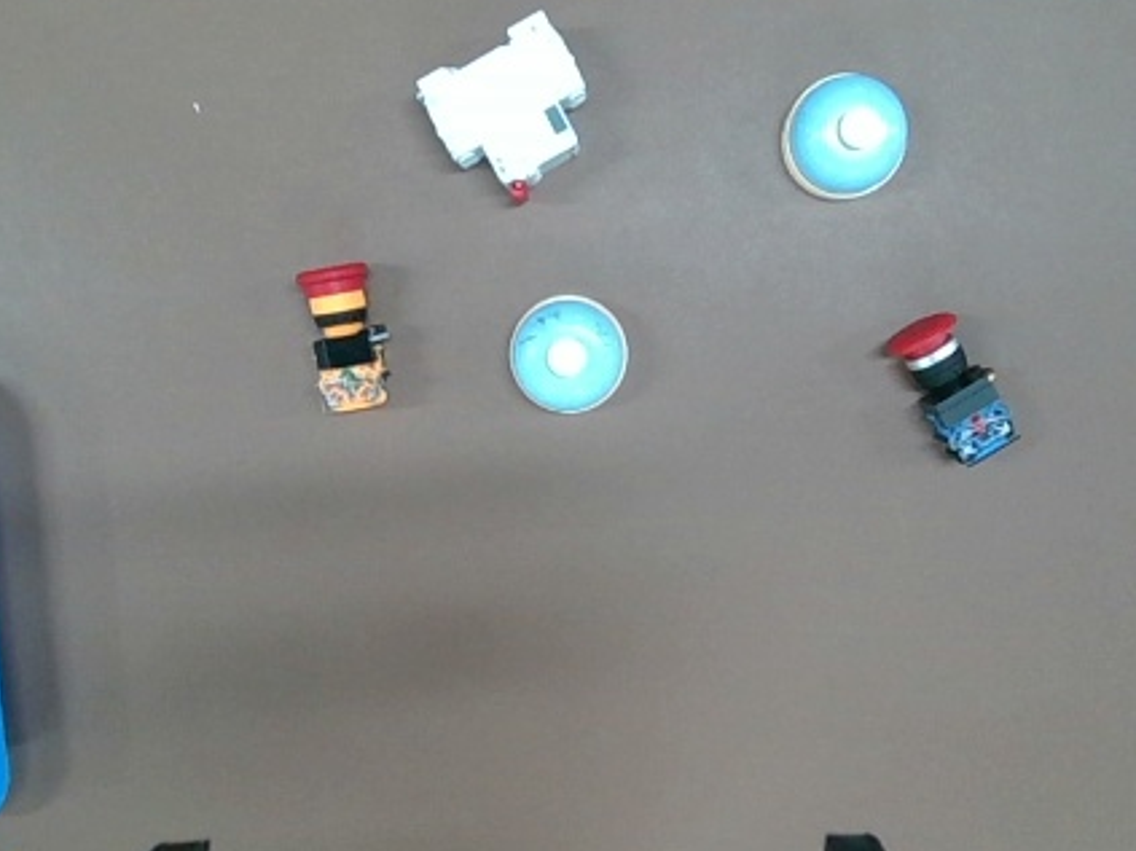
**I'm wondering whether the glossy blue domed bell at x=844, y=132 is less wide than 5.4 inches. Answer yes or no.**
Yes.

